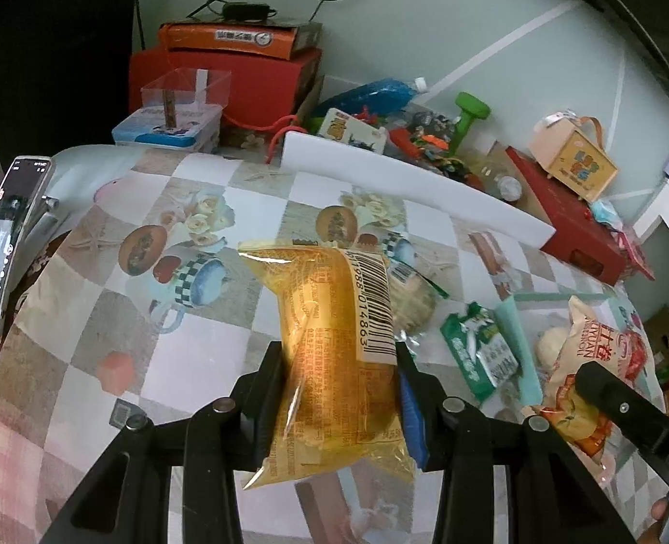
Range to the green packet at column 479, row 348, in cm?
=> The depth is 20.9 centimetres.
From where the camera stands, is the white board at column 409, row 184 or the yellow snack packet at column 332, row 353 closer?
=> The yellow snack packet, it seems.
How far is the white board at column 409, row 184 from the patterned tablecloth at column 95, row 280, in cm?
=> I'd say 33.8 centimetres.
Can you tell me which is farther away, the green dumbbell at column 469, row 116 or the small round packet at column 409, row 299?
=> The green dumbbell, it's more distant.
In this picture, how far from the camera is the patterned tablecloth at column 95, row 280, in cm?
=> The patterned tablecloth at column 95, row 280 sits about 17.6 centimetres away.
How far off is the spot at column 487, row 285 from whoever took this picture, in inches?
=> Depth: 11.3 inches.
